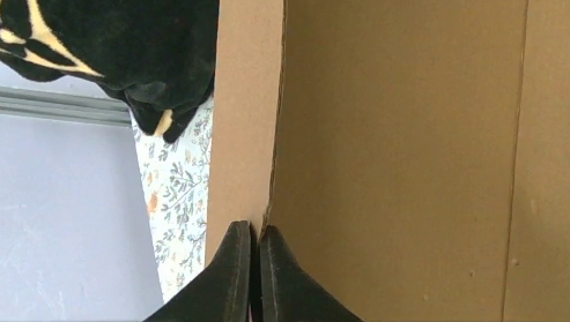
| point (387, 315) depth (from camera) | 22.9 cm |
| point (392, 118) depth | 23.7 cm |
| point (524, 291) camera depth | 26.5 cm |
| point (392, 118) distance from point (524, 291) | 12.1 cm |
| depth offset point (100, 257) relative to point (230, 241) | 55.5 cm |
